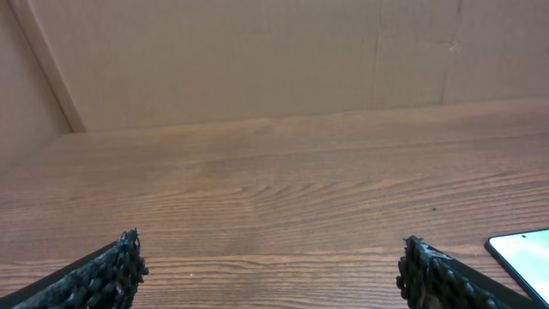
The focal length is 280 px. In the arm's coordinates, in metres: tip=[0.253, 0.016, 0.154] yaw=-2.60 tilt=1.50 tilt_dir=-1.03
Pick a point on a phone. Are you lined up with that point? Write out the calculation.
Phone: at (519, 249)
Going straight down, the gripper lands: below the picture
Offset right in the picture ≈ 0.221 m
Offset up in the picture ≈ 0.117 m
Picture right, in the arm's axes = (cos(yaw), sin(yaw)) = (cos(-2.60), sin(-2.60)) = (-0.857, -0.516)
Picture up, in the arm's axes = (-sin(yaw), cos(yaw)) = (0.516, -0.857)
Move = offset right × picture right + offset up × picture up = 0.221 × (-0.857, -0.516) + 0.117 × (0.516, -0.857) = (-0.129, -0.214) m
New position = tip + move = (0.253, 0.016) + (-0.129, -0.214) = (0.124, -0.198) m
Length of the move = √((-0.129)² + (-0.214)²) = 0.250 m
Lined up (within 0.02 m)? 0.250 ≥ 0.02, so no
